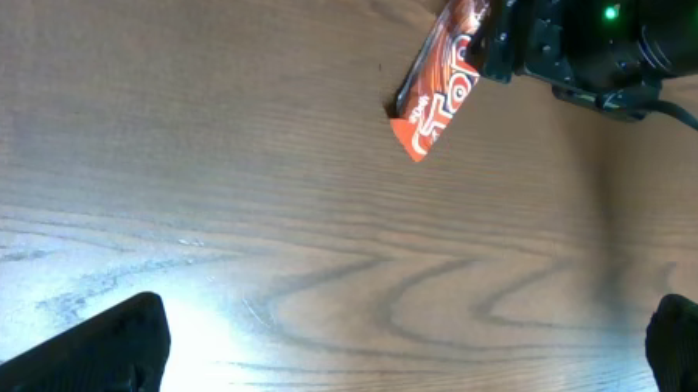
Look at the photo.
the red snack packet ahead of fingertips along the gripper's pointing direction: 305 millimeters
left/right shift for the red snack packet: right by 27 millimeters
